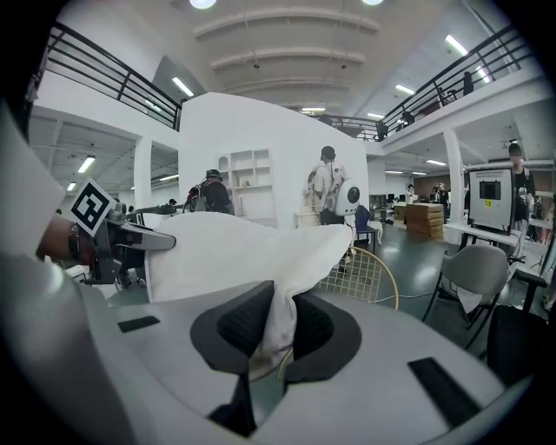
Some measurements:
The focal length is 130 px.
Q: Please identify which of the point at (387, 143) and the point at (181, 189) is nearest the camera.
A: point at (181, 189)
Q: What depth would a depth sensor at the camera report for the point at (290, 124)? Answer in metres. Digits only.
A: 2.16
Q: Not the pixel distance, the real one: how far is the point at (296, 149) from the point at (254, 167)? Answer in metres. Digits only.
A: 0.82
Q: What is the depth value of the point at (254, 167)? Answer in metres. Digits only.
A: 2.16
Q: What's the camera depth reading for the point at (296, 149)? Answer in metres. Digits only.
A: 2.23
